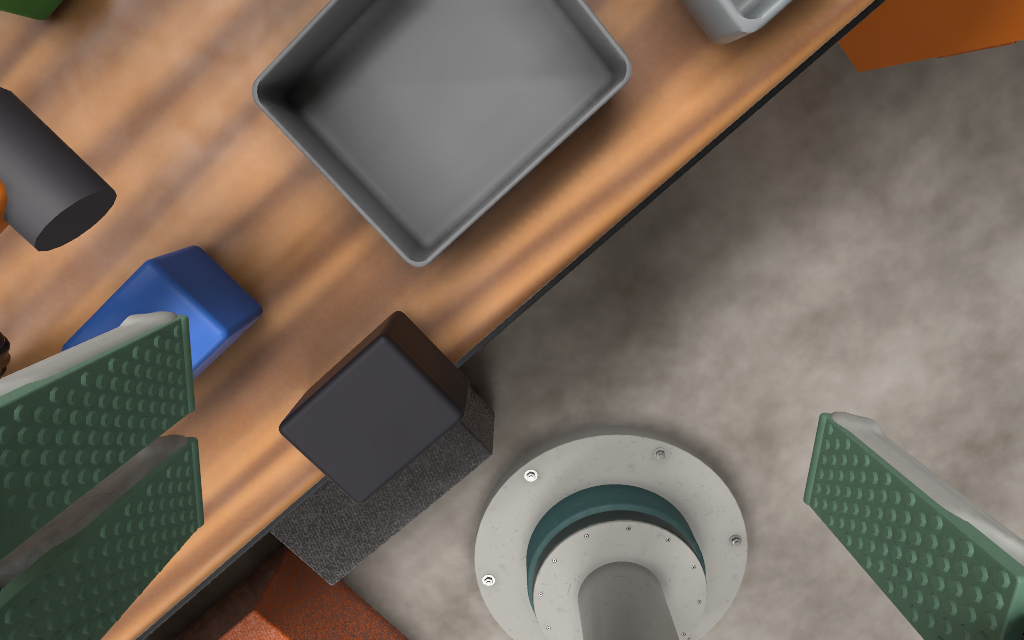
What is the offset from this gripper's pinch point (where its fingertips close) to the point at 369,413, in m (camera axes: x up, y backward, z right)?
(-0.022, -0.200, -0.081)

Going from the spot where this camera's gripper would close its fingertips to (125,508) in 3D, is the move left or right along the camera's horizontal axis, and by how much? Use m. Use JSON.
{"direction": "left", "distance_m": 0.084}

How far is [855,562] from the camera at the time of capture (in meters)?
1.376

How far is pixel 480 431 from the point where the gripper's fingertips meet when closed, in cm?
97.6

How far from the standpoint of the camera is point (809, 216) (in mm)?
1179

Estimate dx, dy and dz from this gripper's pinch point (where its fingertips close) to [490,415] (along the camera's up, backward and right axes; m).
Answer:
(-0.152, -1.067, -0.040)

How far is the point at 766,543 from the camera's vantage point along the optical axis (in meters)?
1.363

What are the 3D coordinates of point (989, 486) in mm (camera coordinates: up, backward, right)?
(-343, -1329, 985)

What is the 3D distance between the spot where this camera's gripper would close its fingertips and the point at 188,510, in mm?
86

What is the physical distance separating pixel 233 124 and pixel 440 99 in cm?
12.6

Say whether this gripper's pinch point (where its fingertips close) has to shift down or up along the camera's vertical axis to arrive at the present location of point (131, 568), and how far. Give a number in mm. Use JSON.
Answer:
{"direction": "down", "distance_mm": 24}

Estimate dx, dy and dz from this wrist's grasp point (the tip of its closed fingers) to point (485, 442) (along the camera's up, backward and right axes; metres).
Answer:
(-0.180, -0.943, -0.044)

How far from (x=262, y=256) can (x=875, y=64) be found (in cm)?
100.7

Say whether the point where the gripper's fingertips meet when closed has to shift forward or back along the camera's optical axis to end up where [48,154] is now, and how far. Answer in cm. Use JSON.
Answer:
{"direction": "forward", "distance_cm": 6.6}

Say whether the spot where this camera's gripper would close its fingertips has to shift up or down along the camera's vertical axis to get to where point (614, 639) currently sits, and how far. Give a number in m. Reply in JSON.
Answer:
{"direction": "down", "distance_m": 0.472}

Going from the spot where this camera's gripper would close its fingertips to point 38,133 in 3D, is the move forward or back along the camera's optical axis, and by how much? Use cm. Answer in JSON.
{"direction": "forward", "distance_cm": 6.8}

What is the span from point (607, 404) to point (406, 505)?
43.2cm

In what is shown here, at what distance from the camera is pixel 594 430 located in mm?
1270

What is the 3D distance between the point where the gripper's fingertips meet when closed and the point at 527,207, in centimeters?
25.0

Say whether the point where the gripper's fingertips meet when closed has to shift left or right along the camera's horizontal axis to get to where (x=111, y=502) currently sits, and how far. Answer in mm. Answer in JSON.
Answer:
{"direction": "left", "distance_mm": 86}
